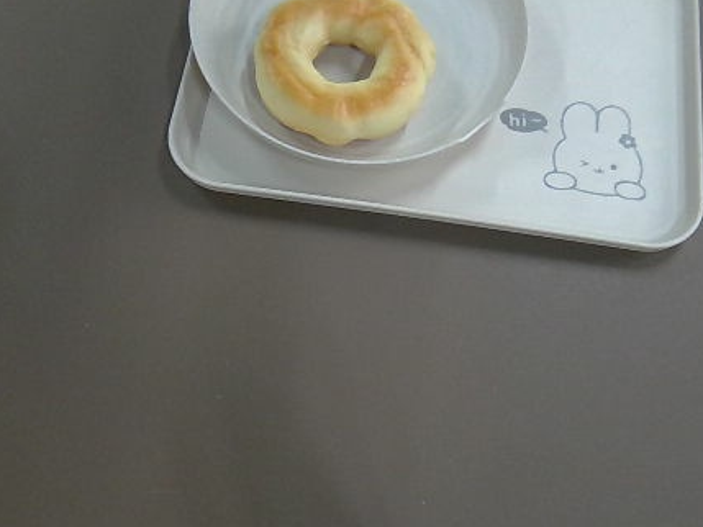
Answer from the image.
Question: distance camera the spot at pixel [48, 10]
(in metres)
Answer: Approximately 0.479 m.

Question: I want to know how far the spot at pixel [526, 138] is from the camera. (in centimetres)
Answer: Somewhere near 45.6 cm.

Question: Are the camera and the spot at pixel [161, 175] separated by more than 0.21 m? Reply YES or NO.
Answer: YES

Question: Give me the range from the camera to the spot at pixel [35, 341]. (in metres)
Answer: Maybe 0.395 m.

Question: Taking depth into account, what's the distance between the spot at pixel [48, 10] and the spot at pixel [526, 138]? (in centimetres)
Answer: Looks like 30.3 cm.

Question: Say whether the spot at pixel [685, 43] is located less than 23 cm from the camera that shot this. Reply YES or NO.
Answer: NO

